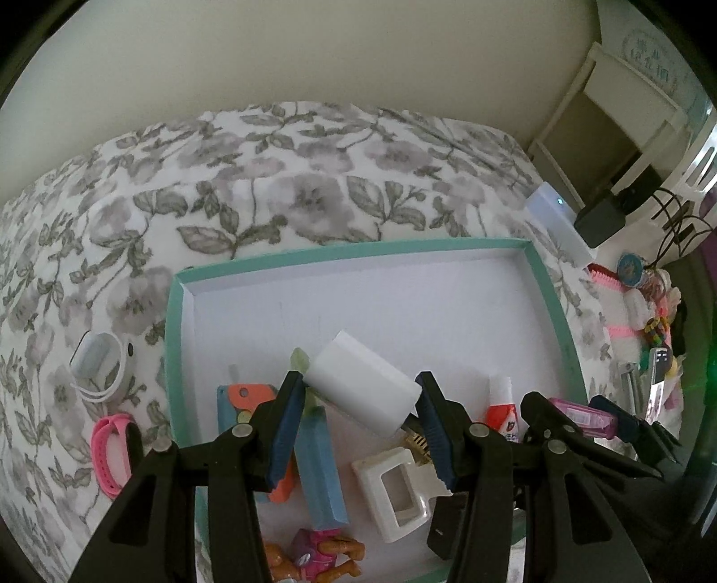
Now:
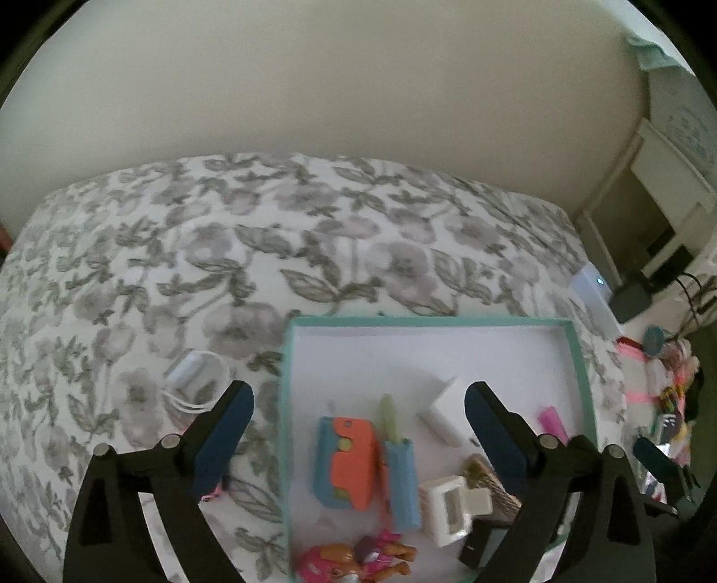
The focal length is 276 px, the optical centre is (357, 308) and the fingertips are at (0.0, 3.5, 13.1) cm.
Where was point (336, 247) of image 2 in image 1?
[233, 191]
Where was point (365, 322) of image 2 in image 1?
[257, 263]
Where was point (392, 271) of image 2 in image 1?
[298, 206]
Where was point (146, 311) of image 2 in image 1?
[61, 304]
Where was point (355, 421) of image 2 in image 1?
[251, 388]
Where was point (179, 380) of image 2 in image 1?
[81, 368]
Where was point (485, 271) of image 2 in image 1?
[415, 193]
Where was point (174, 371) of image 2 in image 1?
[74, 359]
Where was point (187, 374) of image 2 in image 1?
[88, 359]
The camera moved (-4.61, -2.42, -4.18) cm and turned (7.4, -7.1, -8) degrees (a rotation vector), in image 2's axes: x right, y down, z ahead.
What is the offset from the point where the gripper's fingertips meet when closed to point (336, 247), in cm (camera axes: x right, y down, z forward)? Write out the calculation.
Same point in image 1: (233, 191)
Lens distortion: too large to triangulate
Depth ≈ 26.9 cm
Right of the camera = (x − centre x) × depth ÷ focal length = (336 − 357) × 26.9 ÷ 276 = -2.0 cm
Down from the camera = (y − centre y) × depth ÷ focal length = (247 − 308) × 26.9 ÷ 276 = -5.9 cm
Offset = (right, down, depth) − fingertips = (-2.0, -5.9, 26.9) − (0.0, 3.5, 13.1) = (-2.0, -9.4, 13.8) cm
Is that point where the fingertips would close? no
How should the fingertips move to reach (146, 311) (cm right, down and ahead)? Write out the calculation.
Same point in image 1: (61, 304)
Lens distortion: too large to triangulate
Depth ≈ 22.4 cm
Right of the camera ≈ -21.8 cm
Down from the camera ≈ 0.3 cm
Offset = (right, down, depth) − fingertips = (-21.8, 0.3, 22.4) − (0.0, 3.5, 13.1) = (-21.8, -3.2, 9.3) cm
Is that point where the fingertips would close? no
